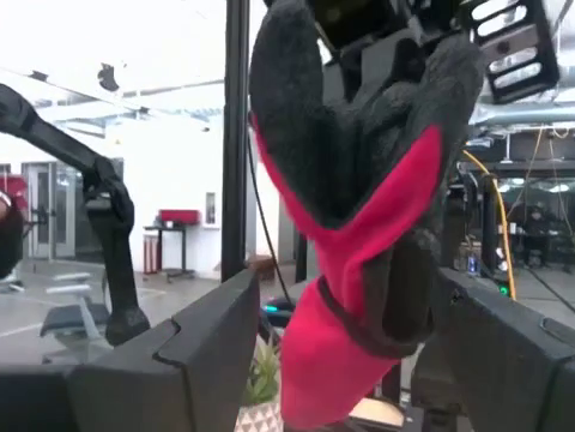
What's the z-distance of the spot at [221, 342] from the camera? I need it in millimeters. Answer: Around 71 millimeters
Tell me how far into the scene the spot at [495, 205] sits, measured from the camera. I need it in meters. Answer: Around 1.323 meters
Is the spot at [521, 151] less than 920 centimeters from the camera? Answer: Yep
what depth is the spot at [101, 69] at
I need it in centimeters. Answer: Around 459.3 centimeters
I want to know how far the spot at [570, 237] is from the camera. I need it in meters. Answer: Around 5.333 meters
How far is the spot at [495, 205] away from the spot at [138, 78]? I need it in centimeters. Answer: Around 457.6 centimeters
